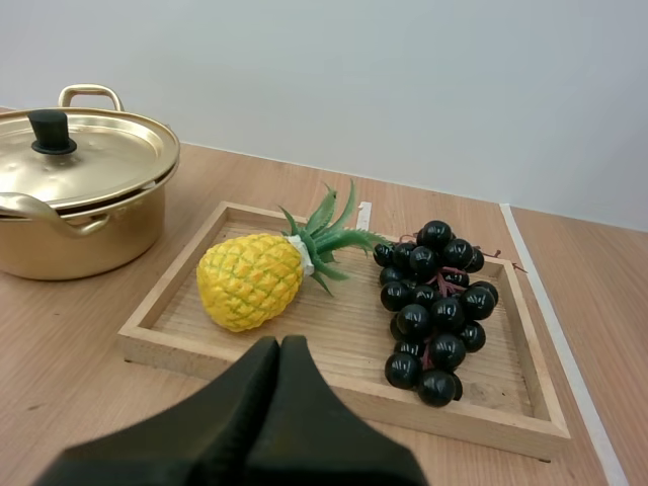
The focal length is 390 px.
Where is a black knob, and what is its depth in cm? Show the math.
Position in the image: (48, 124)
Edges: (50, 109), (55, 154)
Span in the image = √((55 − 50)² + (154 − 109)²) = 45 px
Actual span ≈ 3.1 cm
Depth = focal length × actual span ÷ span in the image = 390 × 3.1 ÷ 45 = 26.9 cm
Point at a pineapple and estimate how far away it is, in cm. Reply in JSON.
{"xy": [250, 275], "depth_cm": 22.8}
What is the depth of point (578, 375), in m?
0.278
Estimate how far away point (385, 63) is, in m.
0.402
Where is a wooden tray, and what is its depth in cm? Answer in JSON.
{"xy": [507, 410], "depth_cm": 24.0}
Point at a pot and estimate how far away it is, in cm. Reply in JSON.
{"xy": [82, 186], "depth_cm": 25.9}
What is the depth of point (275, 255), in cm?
24.1
